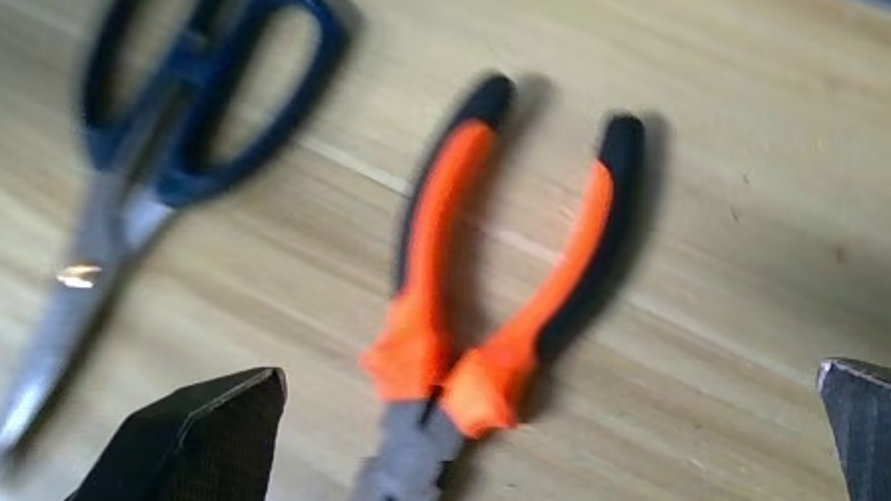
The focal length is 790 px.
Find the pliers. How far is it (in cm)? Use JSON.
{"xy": [448, 402], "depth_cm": 20.6}
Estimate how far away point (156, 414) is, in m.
0.08
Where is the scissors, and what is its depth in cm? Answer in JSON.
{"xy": [150, 142], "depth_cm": 24.8}
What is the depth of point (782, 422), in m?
0.20
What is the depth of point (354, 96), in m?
0.24
